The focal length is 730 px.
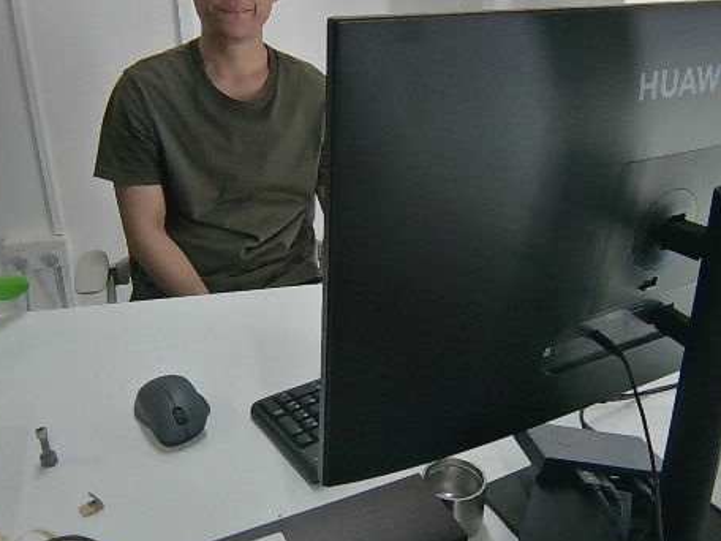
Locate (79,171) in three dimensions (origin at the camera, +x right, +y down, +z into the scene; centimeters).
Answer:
(-81.6, -28.8, 215.7)

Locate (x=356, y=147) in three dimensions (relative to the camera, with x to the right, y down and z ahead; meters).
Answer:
(-0.002, -0.066, 0.395)

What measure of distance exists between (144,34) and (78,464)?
62.64 inches

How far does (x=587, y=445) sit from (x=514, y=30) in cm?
41.6

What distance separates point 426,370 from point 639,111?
0.222 m

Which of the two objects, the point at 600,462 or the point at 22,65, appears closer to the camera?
the point at 600,462

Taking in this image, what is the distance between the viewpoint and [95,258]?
4.772 feet

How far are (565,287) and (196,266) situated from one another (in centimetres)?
100.7

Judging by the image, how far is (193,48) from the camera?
140.6 centimetres

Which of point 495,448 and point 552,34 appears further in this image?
point 495,448

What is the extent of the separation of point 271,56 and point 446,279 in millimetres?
1103

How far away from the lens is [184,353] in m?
0.923

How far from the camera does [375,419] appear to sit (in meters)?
0.496

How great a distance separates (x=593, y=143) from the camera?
18.34 inches

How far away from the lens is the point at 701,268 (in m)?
0.495

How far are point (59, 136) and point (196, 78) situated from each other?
897 mm

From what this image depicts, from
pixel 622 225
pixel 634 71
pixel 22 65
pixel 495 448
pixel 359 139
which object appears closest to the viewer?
pixel 359 139

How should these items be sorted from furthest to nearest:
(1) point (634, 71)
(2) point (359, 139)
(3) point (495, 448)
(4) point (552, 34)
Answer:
(3) point (495, 448), (1) point (634, 71), (4) point (552, 34), (2) point (359, 139)

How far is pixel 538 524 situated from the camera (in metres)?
0.603

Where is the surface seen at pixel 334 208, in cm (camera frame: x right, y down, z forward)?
(-1.4, -3.5, 40.7)

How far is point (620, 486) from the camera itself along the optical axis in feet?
2.110

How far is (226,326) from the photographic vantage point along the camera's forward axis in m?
0.983

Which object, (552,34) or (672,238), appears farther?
(672,238)
